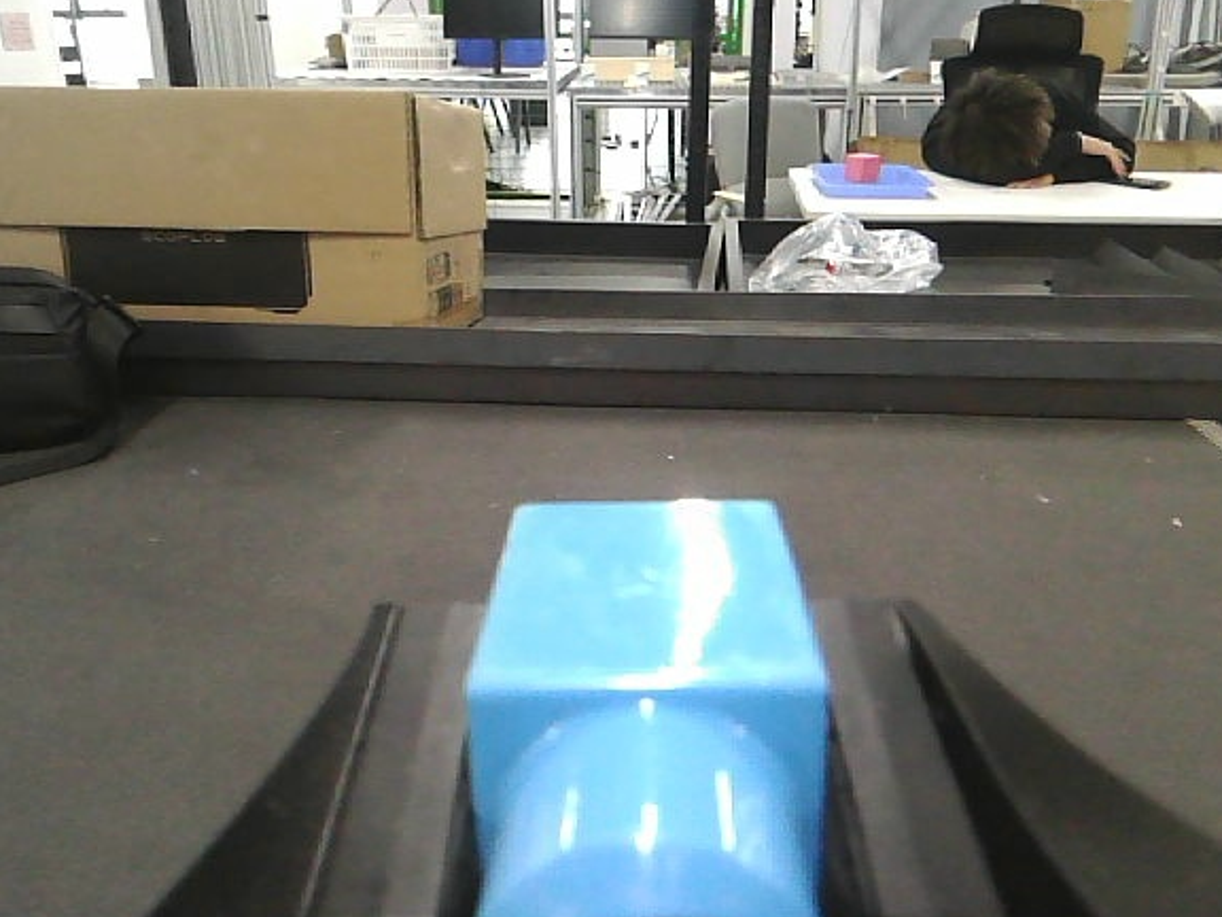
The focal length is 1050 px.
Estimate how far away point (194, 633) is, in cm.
65.8
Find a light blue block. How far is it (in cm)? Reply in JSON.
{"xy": [648, 684], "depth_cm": 8.3}
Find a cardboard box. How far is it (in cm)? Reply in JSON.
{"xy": [189, 204], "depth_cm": 98.1}
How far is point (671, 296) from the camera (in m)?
1.210
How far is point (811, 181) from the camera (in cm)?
226.6
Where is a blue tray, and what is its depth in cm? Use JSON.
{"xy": [902, 183], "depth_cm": 220.8}
